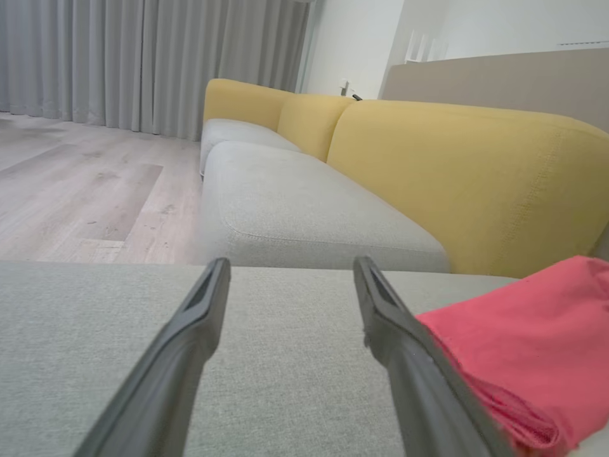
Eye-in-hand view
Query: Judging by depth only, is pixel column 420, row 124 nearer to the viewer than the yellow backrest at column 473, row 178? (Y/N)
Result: N
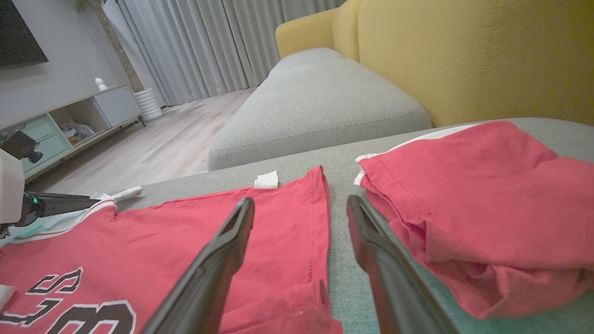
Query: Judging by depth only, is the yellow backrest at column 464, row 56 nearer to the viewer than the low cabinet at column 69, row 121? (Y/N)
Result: Y
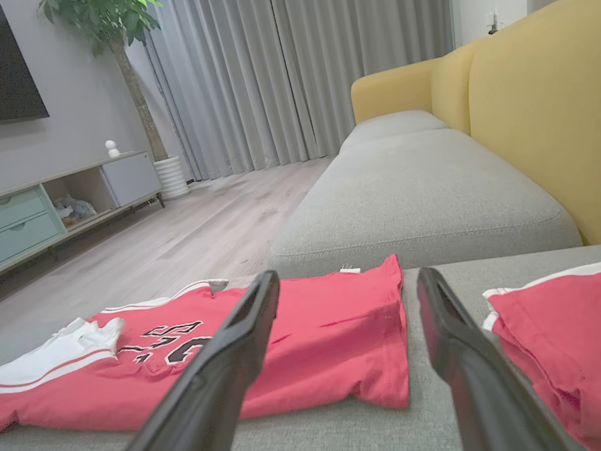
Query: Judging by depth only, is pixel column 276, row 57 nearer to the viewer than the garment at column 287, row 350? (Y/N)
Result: N
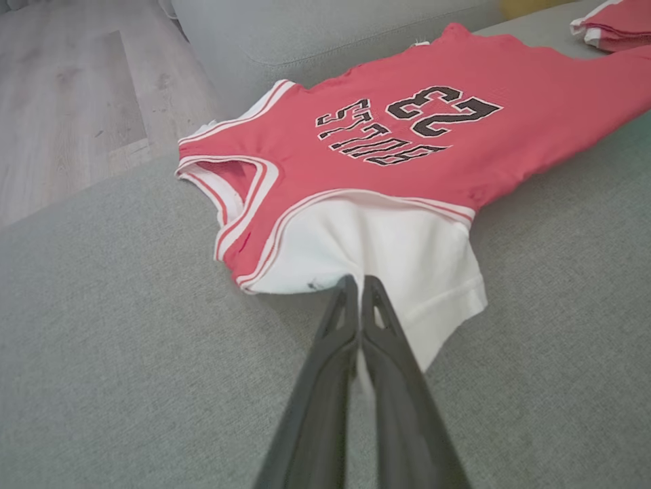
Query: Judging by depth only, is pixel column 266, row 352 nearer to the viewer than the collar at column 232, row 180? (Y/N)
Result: Y
